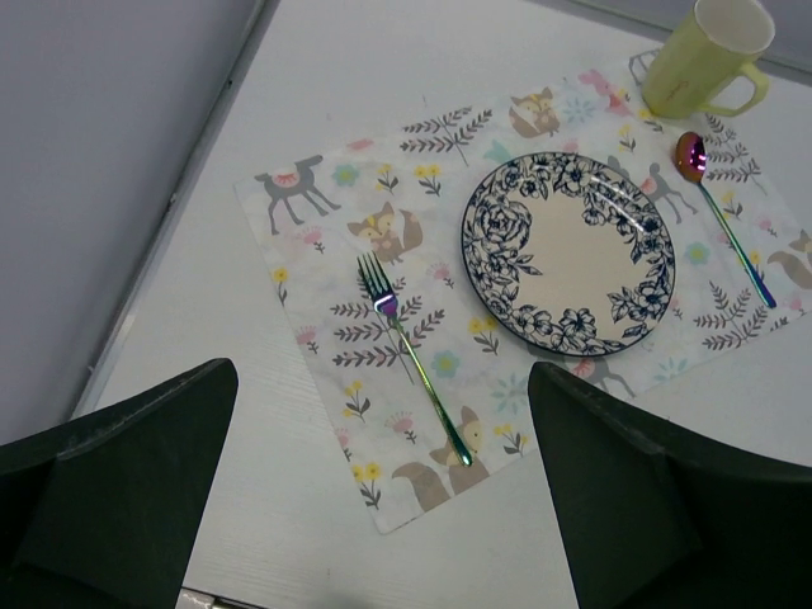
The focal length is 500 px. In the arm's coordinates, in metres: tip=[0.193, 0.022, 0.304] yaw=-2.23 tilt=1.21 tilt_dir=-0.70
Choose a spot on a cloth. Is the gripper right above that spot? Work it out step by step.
Cloth: pixel (387, 196)
Spot straight below the gripper: (358, 441)
Error right in the picture ≈ 0.020 m
Error up in the picture ≈ 0.238 m
Picture right, in the arm's axes = (cos(yaw), sin(yaw)) = (cos(-2.23), sin(-2.23)) = (-0.612, -0.790)
Picture up, in the arm's axes = (-sin(yaw), cos(yaw)) = (0.790, -0.612)
Move = error right · picture right + error up · picture up = 0.020 · (-0.612, -0.790) + 0.238 · (0.790, -0.612) = (0.176, -0.161) m
New position = tip + move = (0.193, 0.022) + (0.176, -0.161) = (0.369, -0.139) m
Length of the move = √(0.176² + (-0.161)²) = 0.239 m
Lined up (within 0.02 m)? 0.239 ≥ 0.02, so no
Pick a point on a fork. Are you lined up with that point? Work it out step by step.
Fork: pixel (376, 282)
Spot straight below the gripper: (358, 441)
Error right in the picture ≈ 0.011 m
Error up in the picture ≈ 0.144 m
Picture right, in the arm's axes = (cos(yaw), sin(yaw)) = (cos(-2.23), sin(-2.23)) = (-0.612, -0.790)
Picture up, in the arm's axes = (-sin(yaw), cos(yaw)) = (0.790, -0.612)
Move = error right · picture right + error up · picture up = 0.011 · (-0.612, -0.790) + 0.144 · (0.790, -0.612) = (0.107, -0.097) m
New position = tip + move = (0.193, 0.022) + (0.107, -0.097) = (0.300, -0.075) m
Length of the move = √(0.107² + (-0.097)²) = 0.144 m
Lined up (within 0.02 m)? 0.144 ≥ 0.02, so no
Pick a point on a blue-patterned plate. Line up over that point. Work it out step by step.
Blue-patterned plate: pixel (567, 250)
Spot straight below the gripper: (358, 441)
Error right in the picture ≈ 0.200 m
Error up in the picture ≈ 0.187 m
Picture right, in the arm's axes = (cos(yaw), sin(yaw)) = (cos(-2.23), sin(-2.23)) = (-0.612, -0.790)
Picture up, in the arm's axes = (-sin(yaw), cos(yaw)) = (0.790, -0.612)
Move = error right · picture right + error up · picture up = 0.200 · (-0.612, -0.790) + 0.187 · (0.790, -0.612) = (0.025, -0.272) m
New position = tip + move = (0.193, 0.022) + (0.025, -0.272) = (0.218, -0.250) m
Length of the move = √(0.025² + (-0.272)²) = 0.273 m
Already lined up (within 0.02 m)? 0.273 ≥ 0.02, so no
